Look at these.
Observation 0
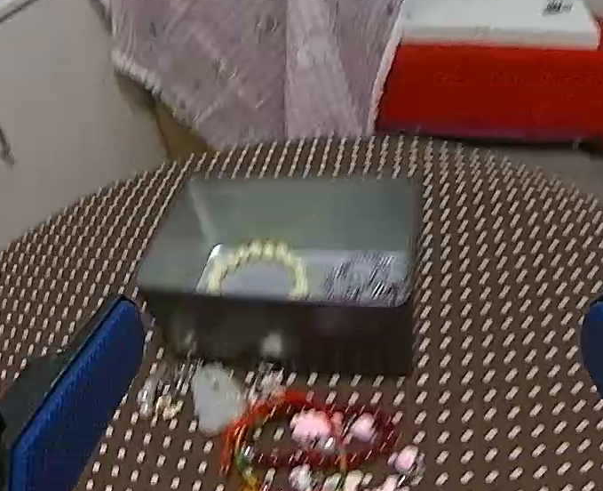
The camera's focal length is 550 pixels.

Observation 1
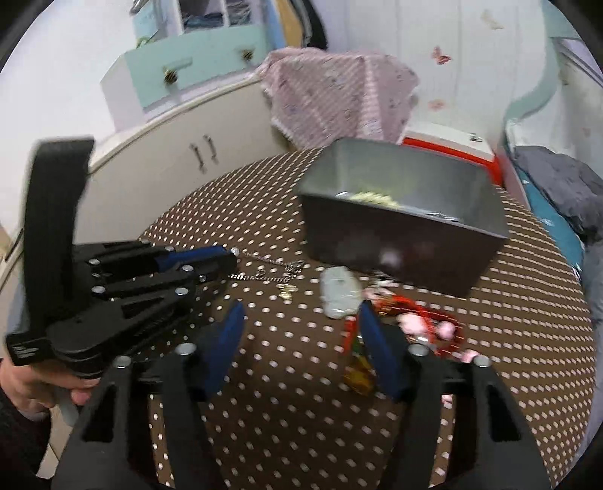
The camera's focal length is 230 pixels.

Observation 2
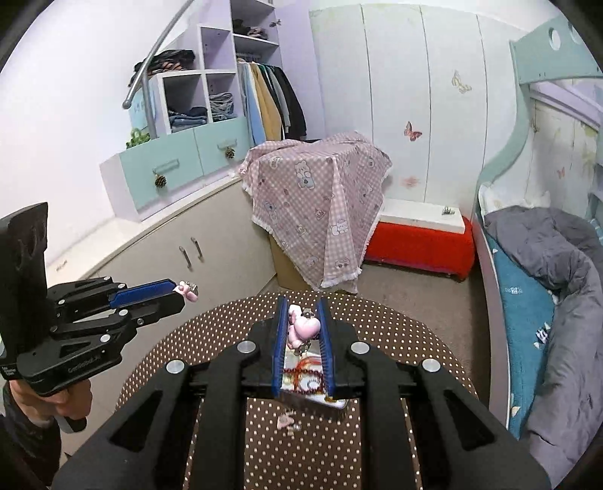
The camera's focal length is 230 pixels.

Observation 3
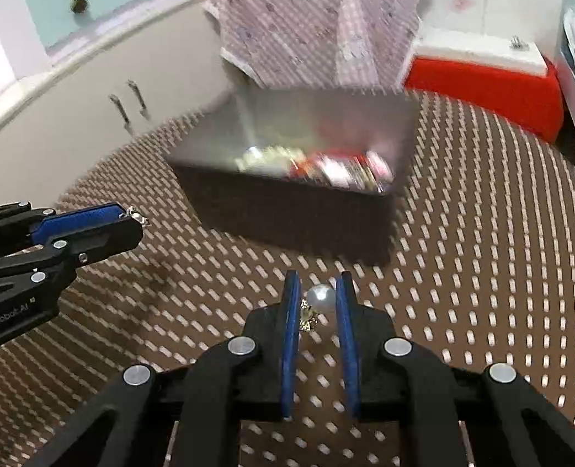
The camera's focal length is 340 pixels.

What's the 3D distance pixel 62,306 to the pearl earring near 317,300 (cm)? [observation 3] 22 centimeters.
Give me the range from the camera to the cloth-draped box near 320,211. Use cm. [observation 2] 103 centimeters.
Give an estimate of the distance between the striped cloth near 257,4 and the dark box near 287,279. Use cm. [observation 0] 81 centimeters.
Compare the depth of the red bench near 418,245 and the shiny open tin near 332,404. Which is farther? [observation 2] The red bench.
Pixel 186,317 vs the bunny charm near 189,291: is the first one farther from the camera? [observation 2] Yes.
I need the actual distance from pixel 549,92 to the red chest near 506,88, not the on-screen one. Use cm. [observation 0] 12 centimeters.
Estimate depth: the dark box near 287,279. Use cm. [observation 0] 35 centimeters.
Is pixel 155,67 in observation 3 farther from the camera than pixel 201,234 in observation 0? Yes.
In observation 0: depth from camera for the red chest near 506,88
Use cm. 137 centimeters.
